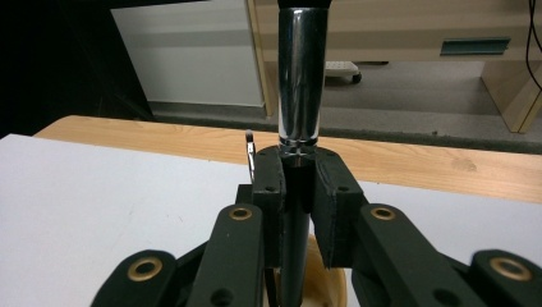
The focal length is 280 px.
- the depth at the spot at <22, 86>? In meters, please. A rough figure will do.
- Maybe 1.10 m.
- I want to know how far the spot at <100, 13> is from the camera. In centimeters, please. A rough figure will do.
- Somewhere near 117 cm.
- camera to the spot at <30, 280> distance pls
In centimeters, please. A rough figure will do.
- 25 cm from the camera.
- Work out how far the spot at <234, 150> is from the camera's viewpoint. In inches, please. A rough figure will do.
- 15 in, roughly.
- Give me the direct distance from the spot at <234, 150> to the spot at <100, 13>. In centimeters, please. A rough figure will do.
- That's roughly 118 cm.
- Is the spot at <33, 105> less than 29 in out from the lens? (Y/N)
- N
